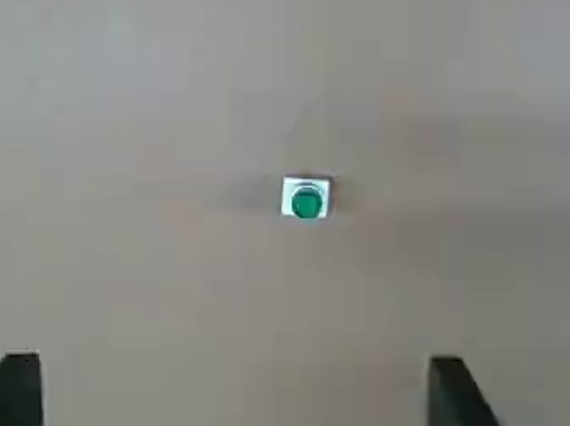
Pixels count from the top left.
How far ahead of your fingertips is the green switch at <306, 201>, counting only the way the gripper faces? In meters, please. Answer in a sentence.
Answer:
The fingertips would draw even with the green switch at <306, 201> after a forward move of 0.356 meters.
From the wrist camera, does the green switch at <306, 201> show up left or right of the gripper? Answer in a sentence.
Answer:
To bring the tool in line with the green switch at <306, 201>, nudge it right.
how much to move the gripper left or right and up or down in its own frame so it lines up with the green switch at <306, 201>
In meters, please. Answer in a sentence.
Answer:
Aligning the claw with the green switch at <306, 201> in the tool frame takes 0.027 meters to the right and 0.033 meters down.
